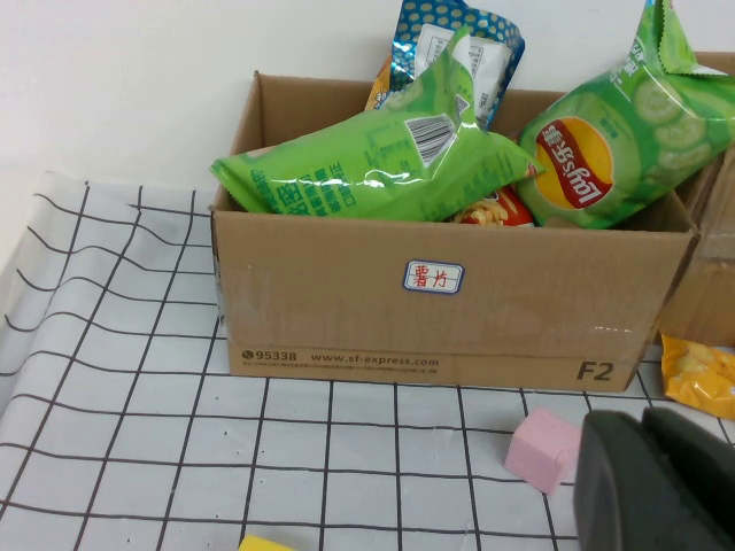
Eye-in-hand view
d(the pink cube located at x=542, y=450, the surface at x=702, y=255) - 19.2 centimeters
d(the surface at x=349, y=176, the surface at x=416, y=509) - 21.9 centimeters
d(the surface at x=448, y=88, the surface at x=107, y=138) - 35.1 centimeters
